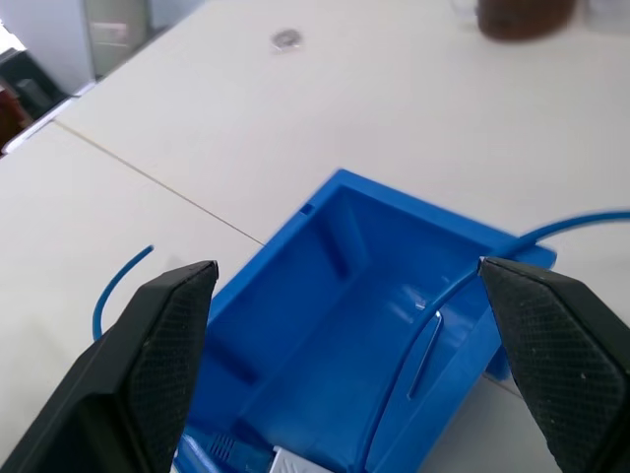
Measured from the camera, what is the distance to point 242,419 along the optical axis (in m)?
0.229

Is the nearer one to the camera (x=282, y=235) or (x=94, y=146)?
(x=282, y=235)

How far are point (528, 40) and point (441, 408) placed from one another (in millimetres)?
397

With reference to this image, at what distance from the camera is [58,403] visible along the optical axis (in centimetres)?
5.7

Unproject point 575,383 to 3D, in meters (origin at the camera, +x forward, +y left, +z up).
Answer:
(0.067, -0.047, -0.026)

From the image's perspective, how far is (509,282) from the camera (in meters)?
0.089

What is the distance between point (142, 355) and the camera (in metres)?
0.062

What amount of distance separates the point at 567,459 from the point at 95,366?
82 millimetres

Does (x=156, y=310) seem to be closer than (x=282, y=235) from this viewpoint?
Yes

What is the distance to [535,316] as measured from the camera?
79 mm

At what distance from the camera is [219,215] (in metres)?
0.369

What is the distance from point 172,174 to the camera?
438mm

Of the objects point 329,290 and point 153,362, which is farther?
point 329,290

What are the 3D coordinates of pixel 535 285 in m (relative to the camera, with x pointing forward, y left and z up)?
(0.077, -0.046, -0.010)

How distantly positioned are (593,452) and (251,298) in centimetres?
16.3

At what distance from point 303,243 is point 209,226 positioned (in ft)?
0.566

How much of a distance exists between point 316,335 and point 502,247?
0.434 feet

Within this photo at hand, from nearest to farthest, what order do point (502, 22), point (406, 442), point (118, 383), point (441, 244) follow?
1. point (118, 383)
2. point (406, 442)
3. point (441, 244)
4. point (502, 22)

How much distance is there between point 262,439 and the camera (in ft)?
0.715

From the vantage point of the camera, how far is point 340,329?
249 mm

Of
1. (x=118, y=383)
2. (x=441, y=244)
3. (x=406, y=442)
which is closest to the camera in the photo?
(x=118, y=383)

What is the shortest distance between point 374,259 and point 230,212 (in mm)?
167

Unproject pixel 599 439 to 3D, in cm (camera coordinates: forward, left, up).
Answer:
(6.1, -4.6, -3.2)
